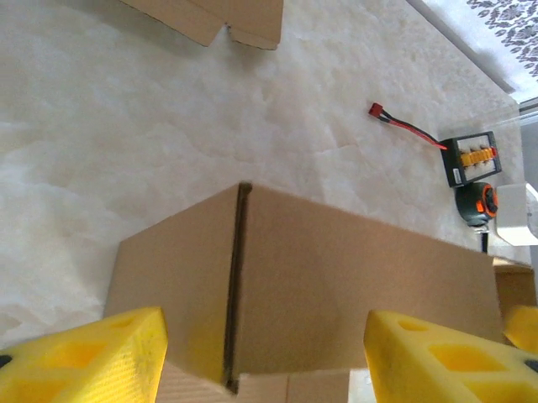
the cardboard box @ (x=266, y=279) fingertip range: 0.02 m
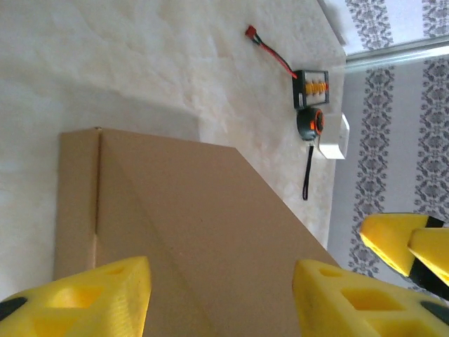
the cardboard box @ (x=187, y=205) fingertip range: 0.07 m
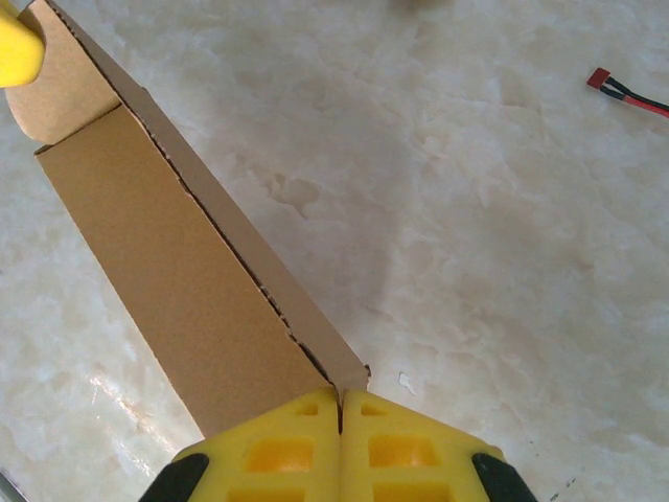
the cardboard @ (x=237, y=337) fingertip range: 0.05 m
